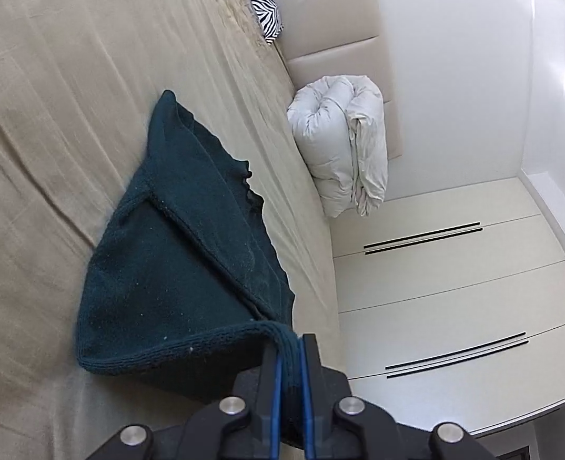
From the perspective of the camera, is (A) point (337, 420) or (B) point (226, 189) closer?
(A) point (337, 420)

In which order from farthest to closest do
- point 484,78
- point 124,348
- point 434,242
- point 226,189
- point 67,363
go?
point 434,242
point 484,78
point 226,189
point 124,348
point 67,363

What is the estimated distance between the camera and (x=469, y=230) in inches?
90.21

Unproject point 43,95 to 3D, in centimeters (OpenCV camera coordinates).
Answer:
(-17.1, -10.1, 17.0)

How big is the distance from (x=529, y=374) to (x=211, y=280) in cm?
211.7

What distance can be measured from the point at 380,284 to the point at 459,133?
52.91 inches

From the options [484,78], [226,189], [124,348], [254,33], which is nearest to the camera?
[124,348]

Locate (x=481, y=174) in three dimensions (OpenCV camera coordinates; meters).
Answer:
(1.790, -0.535, 2.484)

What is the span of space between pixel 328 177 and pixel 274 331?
1.478m

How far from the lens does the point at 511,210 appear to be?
226.0 cm

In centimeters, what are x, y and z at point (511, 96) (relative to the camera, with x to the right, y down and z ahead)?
(172.7, -106.5, 185.0)

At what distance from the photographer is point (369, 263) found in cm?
239.8

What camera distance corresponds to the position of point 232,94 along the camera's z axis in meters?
0.648

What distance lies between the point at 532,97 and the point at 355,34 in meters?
1.564

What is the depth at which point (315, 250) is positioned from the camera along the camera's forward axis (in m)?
1.208

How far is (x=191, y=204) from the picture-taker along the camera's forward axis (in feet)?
1.128

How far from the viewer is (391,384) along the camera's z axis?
5.731 ft

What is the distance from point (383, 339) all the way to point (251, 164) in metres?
1.714

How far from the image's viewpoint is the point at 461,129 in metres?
2.139

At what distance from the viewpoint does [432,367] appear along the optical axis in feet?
5.657

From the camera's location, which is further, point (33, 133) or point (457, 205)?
point (457, 205)

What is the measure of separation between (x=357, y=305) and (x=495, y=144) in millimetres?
1794

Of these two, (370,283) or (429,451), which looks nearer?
(429,451)
